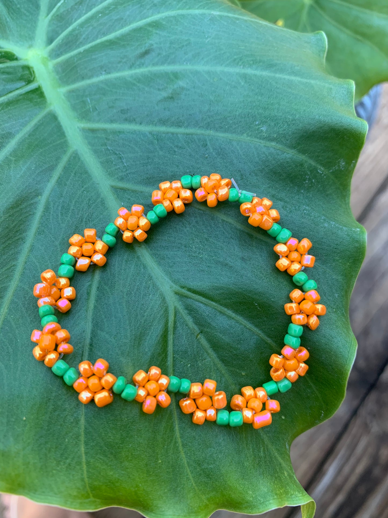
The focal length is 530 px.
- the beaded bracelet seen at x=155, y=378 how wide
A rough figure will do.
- 61 mm
